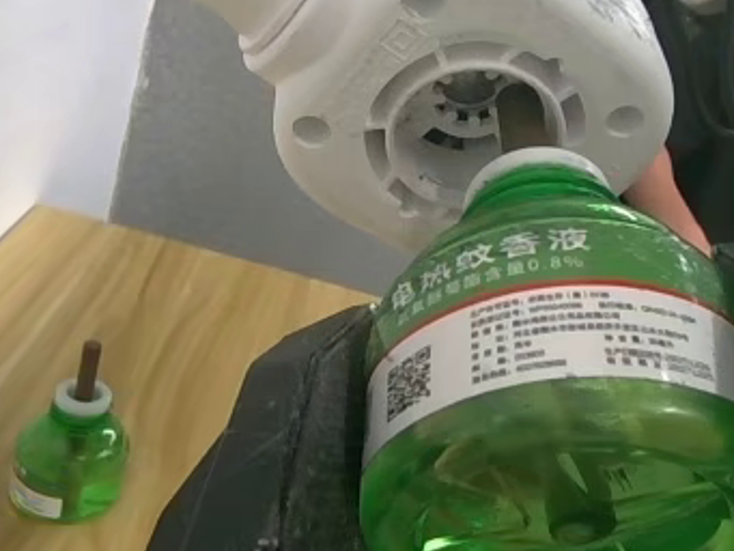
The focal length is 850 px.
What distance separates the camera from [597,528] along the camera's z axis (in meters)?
0.080

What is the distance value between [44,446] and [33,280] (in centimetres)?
15.6

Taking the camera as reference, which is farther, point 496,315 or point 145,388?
point 145,388

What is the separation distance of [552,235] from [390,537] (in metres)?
0.033

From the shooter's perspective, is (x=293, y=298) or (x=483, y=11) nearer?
(x=483, y=11)

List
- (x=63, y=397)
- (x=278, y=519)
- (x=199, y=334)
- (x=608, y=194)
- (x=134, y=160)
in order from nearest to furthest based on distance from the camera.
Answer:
1. (x=278, y=519)
2. (x=608, y=194)
3. (x=63, y=397)
4. (x=199, y=334)
5. (x=134, y=160)

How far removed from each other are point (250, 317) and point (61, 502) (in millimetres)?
190

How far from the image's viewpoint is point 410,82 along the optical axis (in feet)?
0.389

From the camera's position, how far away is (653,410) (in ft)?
0.227

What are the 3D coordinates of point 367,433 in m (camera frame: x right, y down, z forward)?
(0.000, 0.015, 0.082)

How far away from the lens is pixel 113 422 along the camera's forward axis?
0.360m

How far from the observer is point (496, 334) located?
75mm

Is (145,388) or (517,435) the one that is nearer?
(517,435)

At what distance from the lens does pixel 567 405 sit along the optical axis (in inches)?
2.74

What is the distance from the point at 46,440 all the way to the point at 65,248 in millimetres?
194

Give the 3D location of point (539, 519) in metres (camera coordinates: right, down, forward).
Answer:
(0.017, 0.023, 0.080)

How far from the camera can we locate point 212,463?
7.4 cm

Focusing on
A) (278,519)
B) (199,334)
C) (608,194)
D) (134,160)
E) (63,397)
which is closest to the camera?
(278,519)

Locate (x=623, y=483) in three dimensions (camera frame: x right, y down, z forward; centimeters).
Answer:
(2.3, 1.9, 7.5)

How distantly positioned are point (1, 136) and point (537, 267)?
473 millimetres

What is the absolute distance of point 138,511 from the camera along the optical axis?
0.355 metres

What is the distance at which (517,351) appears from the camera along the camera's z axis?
73 mm
